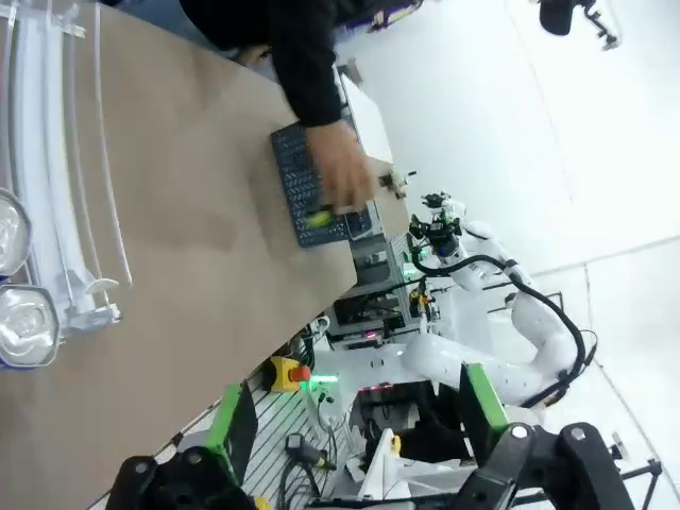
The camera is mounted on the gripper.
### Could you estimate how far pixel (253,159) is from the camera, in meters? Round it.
0.74 meters.

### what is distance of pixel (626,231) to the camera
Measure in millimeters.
3531 millimeters.

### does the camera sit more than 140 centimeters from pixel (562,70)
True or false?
True.

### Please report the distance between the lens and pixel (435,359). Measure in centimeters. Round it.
90 centimeters.

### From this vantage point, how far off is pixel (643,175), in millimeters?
3314 millimeters.

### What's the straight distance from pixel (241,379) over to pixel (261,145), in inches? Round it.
19 inches.

